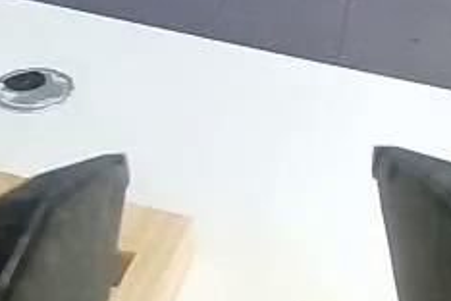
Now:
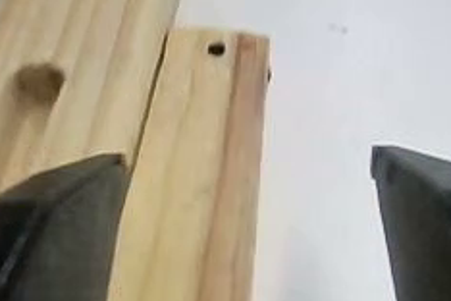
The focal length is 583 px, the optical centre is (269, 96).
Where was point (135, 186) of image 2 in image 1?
out of view
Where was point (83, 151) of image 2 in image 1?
out of view
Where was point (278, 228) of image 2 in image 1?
out of view
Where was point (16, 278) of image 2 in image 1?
on the gripper
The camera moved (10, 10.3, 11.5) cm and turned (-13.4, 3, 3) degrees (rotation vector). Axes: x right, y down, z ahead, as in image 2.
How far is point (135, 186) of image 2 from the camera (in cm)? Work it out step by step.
Same point in image 1: out of view, so can't triangulate
Depth ≈ 11.5 cm
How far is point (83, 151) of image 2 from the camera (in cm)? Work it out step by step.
Same point in image 1: out of view, so can't triangulate
Depth ≈ 11.3 cm
